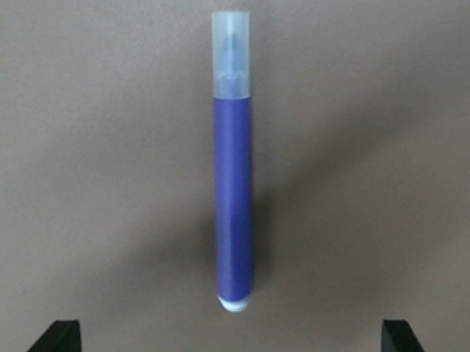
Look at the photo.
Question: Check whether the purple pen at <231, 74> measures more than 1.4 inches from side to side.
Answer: nope

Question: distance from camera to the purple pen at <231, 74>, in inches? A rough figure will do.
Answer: Roughly 8 inches.

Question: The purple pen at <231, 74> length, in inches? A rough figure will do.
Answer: 5 inches or so.

